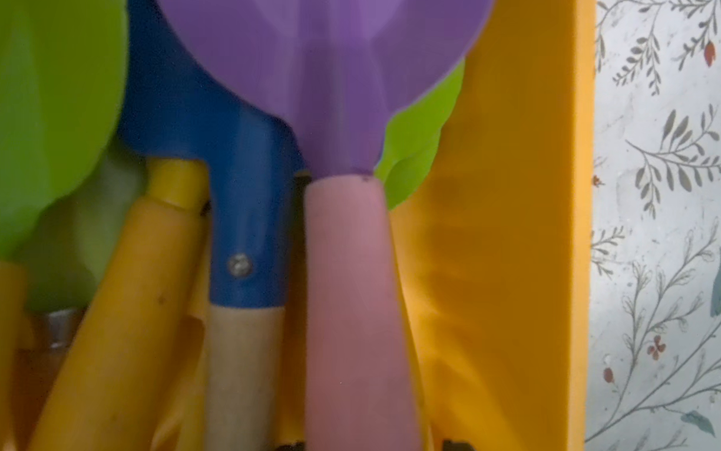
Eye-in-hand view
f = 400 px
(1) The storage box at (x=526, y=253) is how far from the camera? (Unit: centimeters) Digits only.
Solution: 10.0
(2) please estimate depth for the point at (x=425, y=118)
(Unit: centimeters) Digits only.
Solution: 11.0
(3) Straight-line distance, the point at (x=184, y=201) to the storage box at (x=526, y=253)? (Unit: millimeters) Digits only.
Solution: 84
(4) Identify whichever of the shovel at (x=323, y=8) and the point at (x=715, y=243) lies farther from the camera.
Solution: point at (x=715, y=243)
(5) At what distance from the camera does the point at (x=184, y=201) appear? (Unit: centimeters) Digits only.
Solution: 9.3
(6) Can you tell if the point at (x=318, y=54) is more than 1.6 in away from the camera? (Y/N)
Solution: Y.
